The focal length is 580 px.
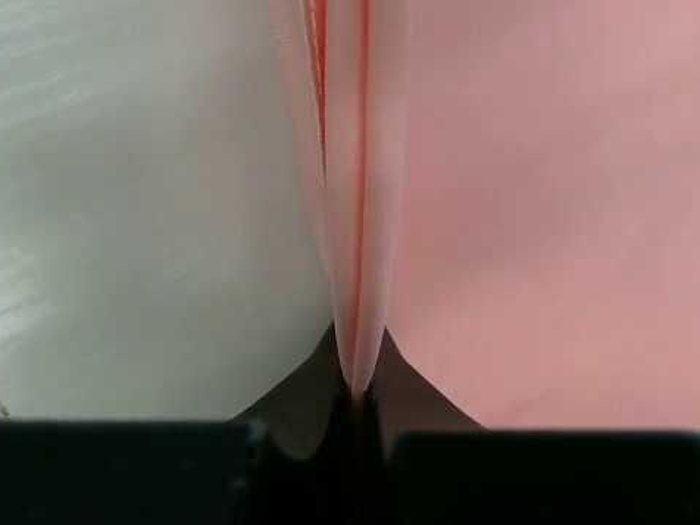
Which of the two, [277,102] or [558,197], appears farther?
[558,197]

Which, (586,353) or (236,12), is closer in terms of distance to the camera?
(236,12)

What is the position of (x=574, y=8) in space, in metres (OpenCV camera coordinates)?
(0.070, -0.080, 0.177)

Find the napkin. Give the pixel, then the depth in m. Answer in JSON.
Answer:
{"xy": [569, 172], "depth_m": 0.178}

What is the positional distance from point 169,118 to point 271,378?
0.07m

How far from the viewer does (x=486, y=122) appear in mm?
166

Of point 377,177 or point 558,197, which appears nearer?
point 377,177

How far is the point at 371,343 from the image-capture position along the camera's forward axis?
121 millimetres

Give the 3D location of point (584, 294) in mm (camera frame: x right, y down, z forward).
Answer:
(75, 10, 181)

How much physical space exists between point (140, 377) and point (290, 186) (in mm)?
58

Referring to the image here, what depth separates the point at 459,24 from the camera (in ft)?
0.53

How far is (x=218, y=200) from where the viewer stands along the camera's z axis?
0.14 m

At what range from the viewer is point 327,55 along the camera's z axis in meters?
0.15

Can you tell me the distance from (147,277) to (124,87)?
4.3 centimetres

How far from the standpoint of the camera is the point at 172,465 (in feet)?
0.11

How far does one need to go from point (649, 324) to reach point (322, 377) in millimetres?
141

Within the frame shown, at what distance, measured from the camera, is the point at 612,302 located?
18.6 cm

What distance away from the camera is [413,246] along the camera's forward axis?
159 mm
